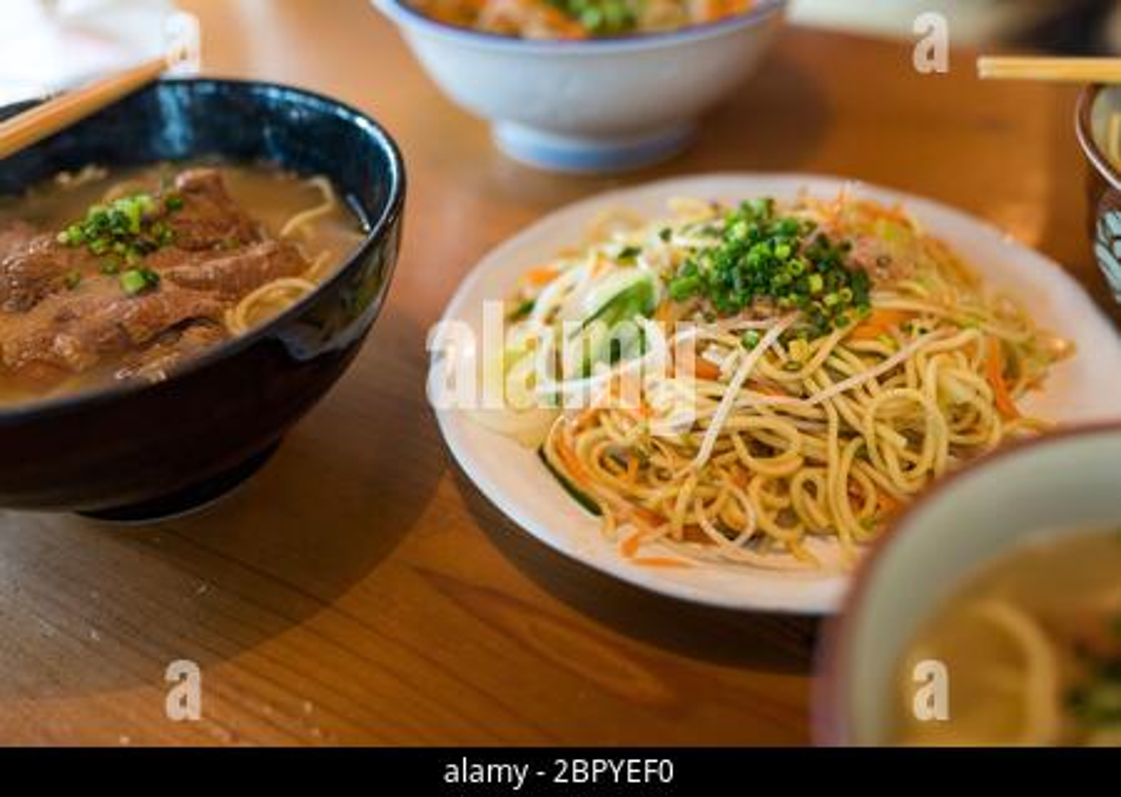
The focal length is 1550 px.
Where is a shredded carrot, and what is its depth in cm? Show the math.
Pixel: (1000, 379)
Edge pixels: (990, 339), (1007, 417)
Apparent size = sqrt((1007 - 990)^2 + (417 - 339)^2) = 80 px
Actual size: about 2.9 cm
Distance = focal length * actual size / apparent size = 1550 * 2.9 / 80 = 56.2 cm
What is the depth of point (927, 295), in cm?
58.1
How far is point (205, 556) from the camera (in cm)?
53.7
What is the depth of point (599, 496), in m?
0.536
